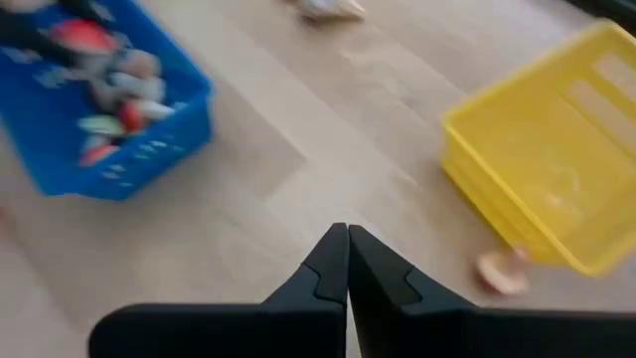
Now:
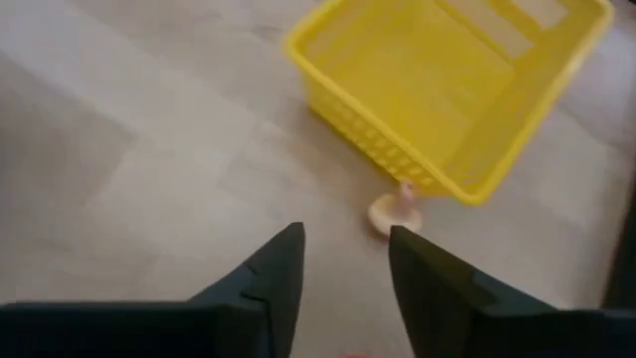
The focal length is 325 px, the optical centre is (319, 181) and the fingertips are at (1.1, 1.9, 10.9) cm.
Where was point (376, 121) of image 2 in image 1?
[506, 188]
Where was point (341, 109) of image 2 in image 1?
[473, 172]
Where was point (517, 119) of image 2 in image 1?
out of view
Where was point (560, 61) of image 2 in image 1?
out of view
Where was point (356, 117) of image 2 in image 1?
[486, 181]
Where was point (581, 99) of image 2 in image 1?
out of view
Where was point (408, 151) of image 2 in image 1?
[533, 219]
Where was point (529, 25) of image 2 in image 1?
out of view
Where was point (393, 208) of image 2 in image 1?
[502, 265]
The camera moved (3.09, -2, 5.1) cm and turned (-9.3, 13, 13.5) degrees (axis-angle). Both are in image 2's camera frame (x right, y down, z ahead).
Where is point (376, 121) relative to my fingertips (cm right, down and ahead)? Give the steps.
In image 1: (506, 188)
Lens distortion: small
Without the rotation = (506, 188) rotated by (9.3, -13, -13.5) degrees = (412, 105)
Shift in x = 412 - 376 = 36 px
Pixels from centre = 412 - 319 = 93 px
Depth = (focal length * move right - pixels from centre * move ahead) / shift = (325 * 3.09 - 93 * 5.1) / 36 = (1004.25 - 474.3) / 36 = 529.95 / 36 = 14.7 cm
Right of the camera = (x - centre x) * depth / focal length = (376 - 319) * 14.7 / 325 = 2.6 cm
Down from the camera = (y - centre y) * depth / focal length = (121 - 181) * 14.7 / 325 = -2.7 cm
From the fingertips = (right, down, depth) - fingertips = (2.6, -2.7, 14.7) - (1.1, 1.9, 10.9) = (1.5, -4.6, 3.8) cm
Is that point where the fingertips would close? no
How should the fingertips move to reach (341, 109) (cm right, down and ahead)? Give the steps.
In image 1: (473, 172)
Lens distortion: small
Without the rotation = (473, 172) rotated by (9.3, -13, -13.5) degrees = (381, 96)
Shift in x = 381 - 341 = 40 px
Pixels from centre = 381 - 319 = 62 px
Depth = (focal length * move right - pixels from centre * move ahead) / shift = (325 * 3.09 - 62 * 5.1) / 40 = (1004.25 - 316.2) / 40 = 688.05 / 40 = 17.2 cm
Right of the camera = (x - centre x) * depth / focal length = (341 - 319) * 17.2 / 325 = 1.2 cm
Down from the camera = (y - centre y) * depth / focal length = (109 - 181) * 17.2 / 325 = -3.8 cm
From the fingertips = (right, down, depth) - fingertips = (1.2, -3.8, 17.2) - (1.1, 1.9, 10.9) = (0.1, -5.7, 6.3) cm
Is that point where the fingertips would close? no
